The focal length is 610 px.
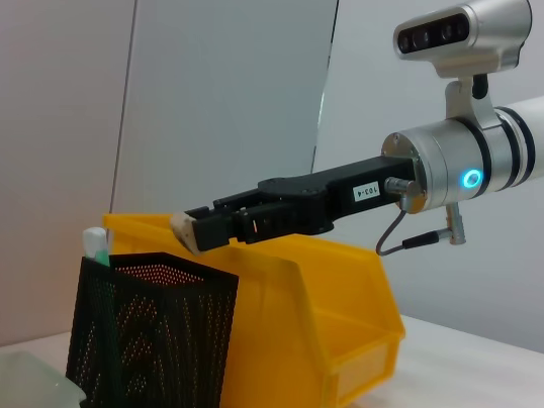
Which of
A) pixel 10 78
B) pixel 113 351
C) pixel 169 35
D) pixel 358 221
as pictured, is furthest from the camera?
pixel 358 221

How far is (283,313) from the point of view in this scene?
16.21 inches

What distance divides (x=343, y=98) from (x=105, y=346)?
646mm

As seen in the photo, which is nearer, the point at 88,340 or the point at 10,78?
the point at 88,340

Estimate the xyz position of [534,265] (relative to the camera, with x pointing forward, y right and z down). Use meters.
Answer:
(0.860, 0.355, 0.083)

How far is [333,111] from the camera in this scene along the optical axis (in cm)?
92.5

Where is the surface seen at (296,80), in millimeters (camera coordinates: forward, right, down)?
(850, 34, -171)

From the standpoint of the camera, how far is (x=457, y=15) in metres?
0.370

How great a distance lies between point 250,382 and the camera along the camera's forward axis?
431 millimetres

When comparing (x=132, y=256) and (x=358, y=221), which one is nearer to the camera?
(x=132, y=256)

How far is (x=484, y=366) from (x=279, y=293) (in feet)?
1.150

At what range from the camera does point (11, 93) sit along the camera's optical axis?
1.564 feet

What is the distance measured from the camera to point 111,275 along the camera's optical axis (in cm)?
35.4

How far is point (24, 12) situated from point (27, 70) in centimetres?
4.4

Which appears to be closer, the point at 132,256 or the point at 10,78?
the point at 132,256

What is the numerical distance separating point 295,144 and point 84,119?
393mm

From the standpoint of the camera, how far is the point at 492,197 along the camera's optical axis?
87.0 cm

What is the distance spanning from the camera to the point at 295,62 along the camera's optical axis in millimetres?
842

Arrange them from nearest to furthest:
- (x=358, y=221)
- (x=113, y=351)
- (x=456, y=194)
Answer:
1. (x=113, y=351)
2. (x=456, y=194)
3. (x=358, y=221)

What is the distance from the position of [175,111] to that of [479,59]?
1.133ft

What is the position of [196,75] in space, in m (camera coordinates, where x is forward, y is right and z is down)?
(0.665, -0.082, -0.140)

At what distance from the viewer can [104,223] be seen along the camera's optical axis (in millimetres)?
493

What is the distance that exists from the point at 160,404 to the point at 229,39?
462 millimetres
